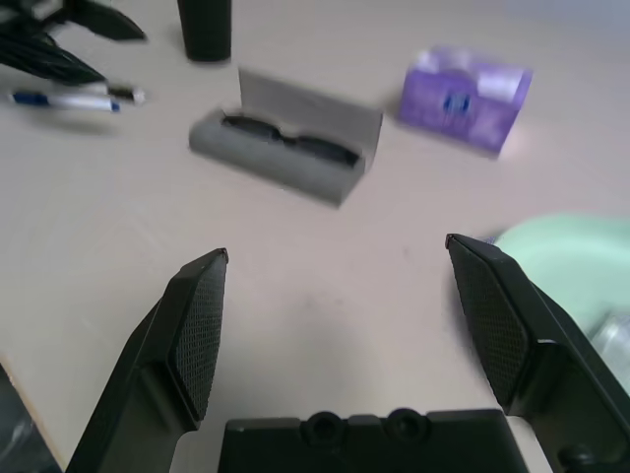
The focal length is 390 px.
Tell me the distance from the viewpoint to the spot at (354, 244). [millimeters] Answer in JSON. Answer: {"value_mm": 303}
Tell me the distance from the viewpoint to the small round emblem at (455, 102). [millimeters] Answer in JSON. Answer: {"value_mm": 400}
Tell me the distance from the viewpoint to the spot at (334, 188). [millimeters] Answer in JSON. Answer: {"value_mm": 323}
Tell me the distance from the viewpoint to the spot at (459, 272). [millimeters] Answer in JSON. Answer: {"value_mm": 117}
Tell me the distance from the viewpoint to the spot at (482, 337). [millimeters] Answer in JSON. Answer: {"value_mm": 99}
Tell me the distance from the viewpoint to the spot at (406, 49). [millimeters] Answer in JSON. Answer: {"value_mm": 644}
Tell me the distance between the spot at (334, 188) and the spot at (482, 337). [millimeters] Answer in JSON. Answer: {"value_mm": 234}
